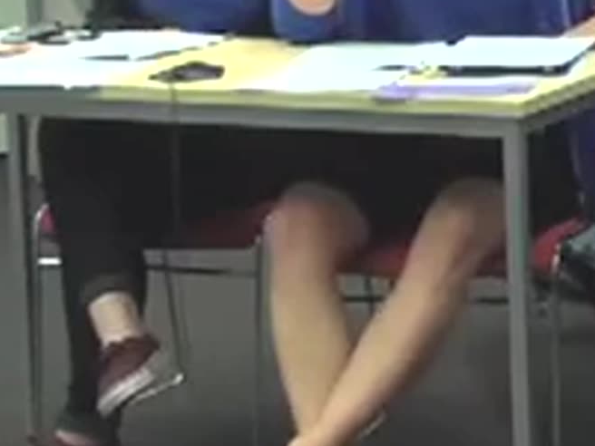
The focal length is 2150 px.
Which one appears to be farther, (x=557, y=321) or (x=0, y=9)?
(x=0, y=9)

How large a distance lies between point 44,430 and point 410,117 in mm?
1083

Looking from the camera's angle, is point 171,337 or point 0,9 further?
point 0,9

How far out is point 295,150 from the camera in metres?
3.11

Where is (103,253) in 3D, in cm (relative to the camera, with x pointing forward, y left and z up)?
(313, 28, -4)

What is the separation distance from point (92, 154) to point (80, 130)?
0.04 m

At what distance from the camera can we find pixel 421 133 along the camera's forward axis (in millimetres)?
2795

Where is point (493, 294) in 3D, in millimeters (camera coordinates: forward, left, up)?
(3359, -307, -111)

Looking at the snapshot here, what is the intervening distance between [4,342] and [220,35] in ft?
3.53

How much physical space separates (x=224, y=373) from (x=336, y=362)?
1.00 metres

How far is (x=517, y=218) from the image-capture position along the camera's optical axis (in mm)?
2727

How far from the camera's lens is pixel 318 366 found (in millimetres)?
2954

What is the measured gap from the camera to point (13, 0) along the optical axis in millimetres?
6206

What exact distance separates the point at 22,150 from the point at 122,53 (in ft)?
1.23

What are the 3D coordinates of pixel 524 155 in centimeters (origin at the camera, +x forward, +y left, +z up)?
(271, -29, 9)

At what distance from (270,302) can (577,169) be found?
49cm

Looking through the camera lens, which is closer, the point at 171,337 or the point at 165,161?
the point at 165,161

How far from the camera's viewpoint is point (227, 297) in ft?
14.7

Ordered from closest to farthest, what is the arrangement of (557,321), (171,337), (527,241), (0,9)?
(527,241)
(557,321)
(171,337)
(0,9)

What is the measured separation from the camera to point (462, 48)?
2962 millimetres

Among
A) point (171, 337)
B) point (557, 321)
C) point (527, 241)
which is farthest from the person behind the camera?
point (171, 337)

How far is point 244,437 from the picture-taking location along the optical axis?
3.54 metres

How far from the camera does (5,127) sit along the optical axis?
3.61 metres
